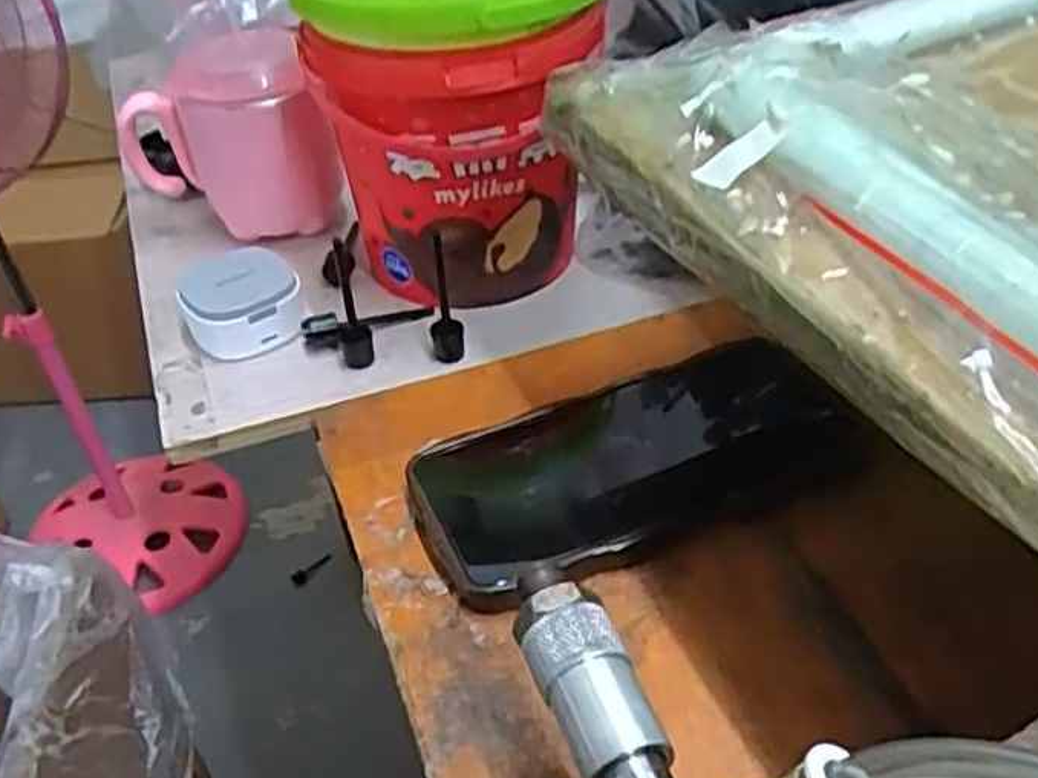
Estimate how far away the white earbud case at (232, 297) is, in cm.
46.5
